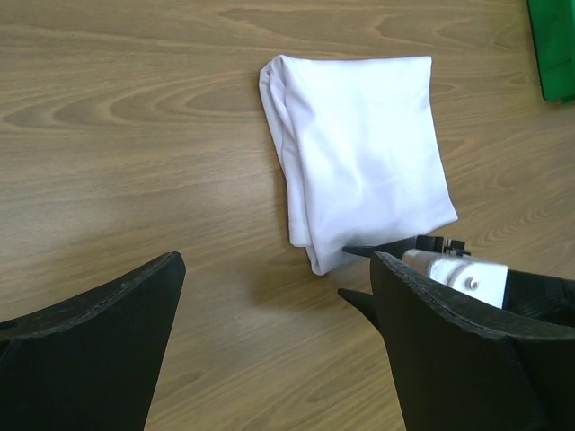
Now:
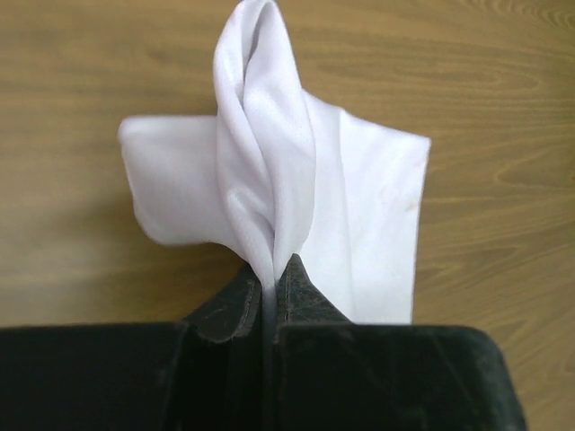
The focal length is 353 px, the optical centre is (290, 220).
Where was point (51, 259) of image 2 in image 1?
[141, 29]
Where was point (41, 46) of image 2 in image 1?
out of view
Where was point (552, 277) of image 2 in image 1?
[483, 114]
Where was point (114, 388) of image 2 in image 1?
on the gripper
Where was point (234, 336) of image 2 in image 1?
on the gripper
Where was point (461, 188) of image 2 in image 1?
[409, 33]
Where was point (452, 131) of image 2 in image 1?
out of view
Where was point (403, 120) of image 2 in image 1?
out of view
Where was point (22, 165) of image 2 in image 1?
out of view
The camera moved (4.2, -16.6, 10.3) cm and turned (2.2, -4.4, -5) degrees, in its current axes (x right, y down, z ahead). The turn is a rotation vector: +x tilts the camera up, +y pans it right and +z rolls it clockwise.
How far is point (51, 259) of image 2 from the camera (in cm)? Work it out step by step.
Same point in image 1: (141, 29)
Lens distortion: small
With the camera's turn undone = (141, 29) rotated by (-2.2, 4.4, 5) degrees = (190, 40)
Disparity in y = 40 - 259 = -219 px
Pixels from centre = 40 - 220 = -180 px
Depth = (focal length × move down - pixels from centre × move ahead) / disparity = (353 × (-16.6) - (-180) × 10.3) / (-219) = (-5859.8 - (-1854)) / (-219) = -4005.8 / (-219) = 18.3 cm
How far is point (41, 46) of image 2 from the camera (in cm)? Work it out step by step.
Same point in image 1: out of view, so can't triangulate
Depth ≈ 18.0 cm
